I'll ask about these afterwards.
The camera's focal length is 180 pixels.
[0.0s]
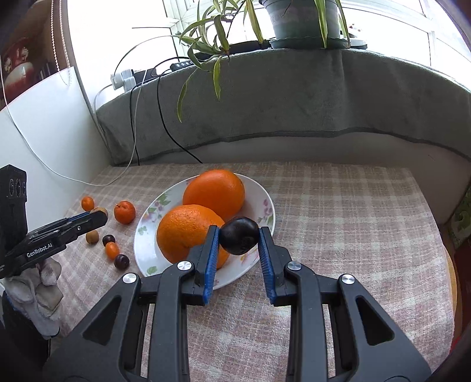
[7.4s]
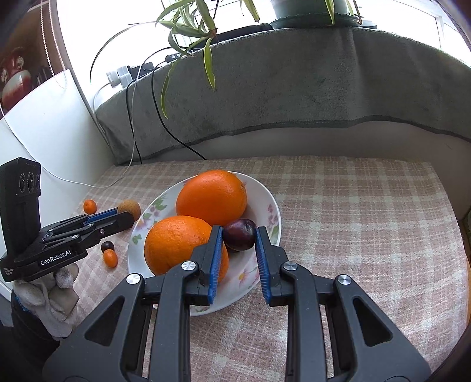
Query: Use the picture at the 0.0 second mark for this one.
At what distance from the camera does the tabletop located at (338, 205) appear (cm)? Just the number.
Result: 21.4
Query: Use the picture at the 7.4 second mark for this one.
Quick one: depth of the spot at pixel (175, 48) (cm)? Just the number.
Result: 10.8
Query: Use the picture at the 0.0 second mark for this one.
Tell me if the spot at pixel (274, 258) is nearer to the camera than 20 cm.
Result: yes
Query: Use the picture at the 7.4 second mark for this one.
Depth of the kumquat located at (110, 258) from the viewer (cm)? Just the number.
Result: 20.1
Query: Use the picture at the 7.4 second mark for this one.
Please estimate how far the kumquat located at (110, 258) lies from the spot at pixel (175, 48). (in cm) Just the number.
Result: 26.9
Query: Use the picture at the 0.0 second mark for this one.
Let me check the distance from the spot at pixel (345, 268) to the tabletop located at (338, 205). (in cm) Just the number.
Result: 9.0
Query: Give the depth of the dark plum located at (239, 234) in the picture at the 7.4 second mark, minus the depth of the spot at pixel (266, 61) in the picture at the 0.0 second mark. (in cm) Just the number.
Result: -12.8
